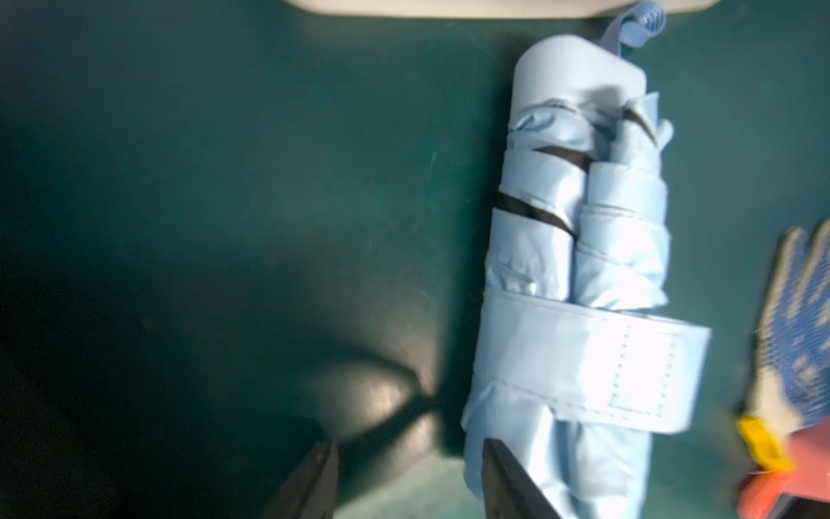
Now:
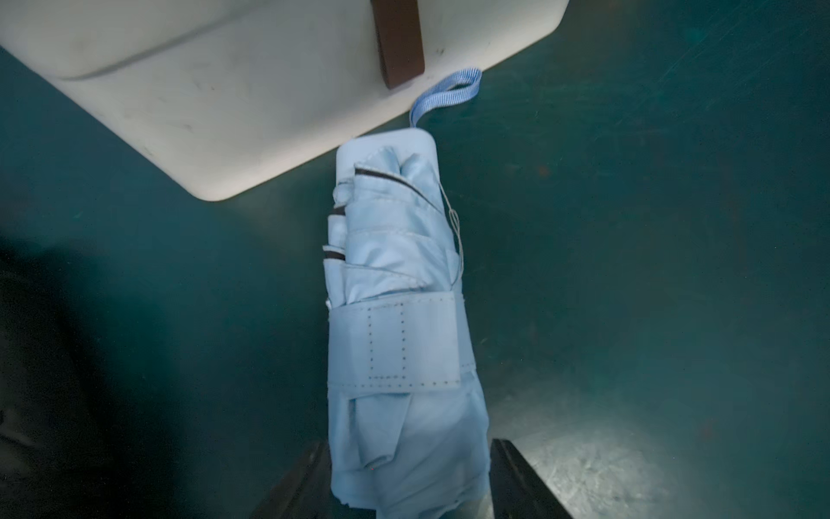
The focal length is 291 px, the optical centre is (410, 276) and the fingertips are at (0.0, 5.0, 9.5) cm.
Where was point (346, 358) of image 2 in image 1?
[571, 372]
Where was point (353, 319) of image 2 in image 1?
[598, 330]
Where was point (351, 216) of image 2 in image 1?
[609, 182]
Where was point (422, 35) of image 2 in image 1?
out of view
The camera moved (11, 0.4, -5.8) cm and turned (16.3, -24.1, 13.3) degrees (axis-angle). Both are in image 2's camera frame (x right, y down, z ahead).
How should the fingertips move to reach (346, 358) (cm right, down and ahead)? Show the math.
In image 1: (571, 372)
Lens distortion: small
Corrected for the turn = (571, 372) rotated by (-16.3, 24.1, -13.3) degrees = (911, 469)
Parallax in x = 911 - 346 = 565 px
Pixels from centre = 911 - 410 = 501 px
Depth = (focal length * move right - pixels from centre * move ahead) / parallax = (291 * 11 - 501 * (-5.8)) / 565 = (3201 - (-2905.8)) / 565 = 6106.8 / 565 = 10.8 cm
Right of the camera = (x - centre x) * depth / focal length = (346 - 410) * 10.8 / 291 = -2.4 cm
Down from the camera = (y - centre y) * depth / focal length = (358 - 276) * 10.8 / 291 = 3.0 cm
From the fingertips = (right, down, depth) - fingertips = (-2.4, 3.0, 10.8) - (0.0, 5.0, 9.5) = (-2.4, -2.0, 1.3) cm
Is that point where the fingertips would close? no
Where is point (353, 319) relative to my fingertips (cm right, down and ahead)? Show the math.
In image 1: (598, 330)
Lens distortion: small
Corrected for the turn = (598, 330) rotated by (-16.3, 24.1, -13.3) degrees = (931, 385)
Parallax in x = 931 - 353 = 578 px
Pixels from centre = 931 - 410 = 521 px
Depth = (focal length * move right - pixels from centre * move ahead) / parallax = (291 * 11 - 521 * (-5.8)) / 578 = (3201 - (-3021.8)) / 578 = 6222.8 / 578 = 10.8 cm
Right of the camera = (x - centre x) * depth / focal length = (353 - 410) * 10.8 / 291 = -2.1 cm
Down from the camera = (y - centre y) * depth / focal length = (319 - 276) * 10.8 / 291 = 1.6 cm
From the fingertips = (right, down, depth) - fingertips = (-2.1, 1.6, 10.8) - (0.0, 5.0, 9.5) = (-2.1, -3.4, 1.3) cm
Is that point where the fingertips would close? no
